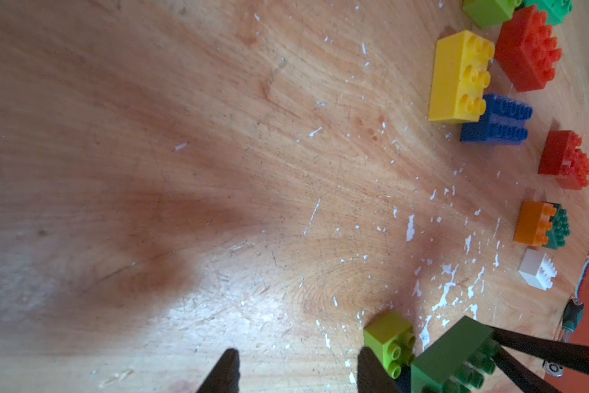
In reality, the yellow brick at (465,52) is 1.5 inches wide.
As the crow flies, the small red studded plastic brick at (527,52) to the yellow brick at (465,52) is 3.6 inches.
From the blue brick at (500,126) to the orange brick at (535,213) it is 6.5 inches.
